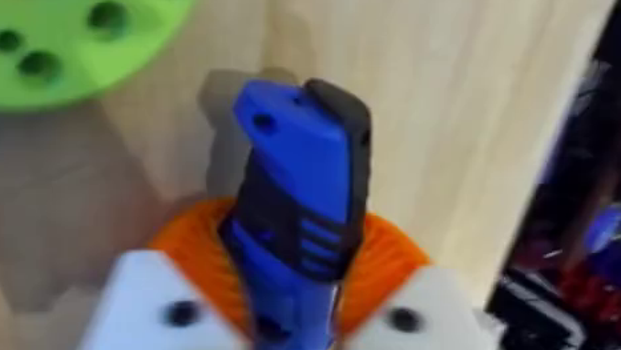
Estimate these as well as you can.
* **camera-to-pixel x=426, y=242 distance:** 0.33 m
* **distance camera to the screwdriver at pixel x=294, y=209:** 0.16 m
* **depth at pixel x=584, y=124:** 1.27 m
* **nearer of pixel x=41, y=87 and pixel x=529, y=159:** pixel x=41, y=87
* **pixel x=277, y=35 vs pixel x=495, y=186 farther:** pixel x=495, y=186
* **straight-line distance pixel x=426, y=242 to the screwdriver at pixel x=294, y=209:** 0.20 m
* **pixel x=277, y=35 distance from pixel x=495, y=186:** 0.25 m
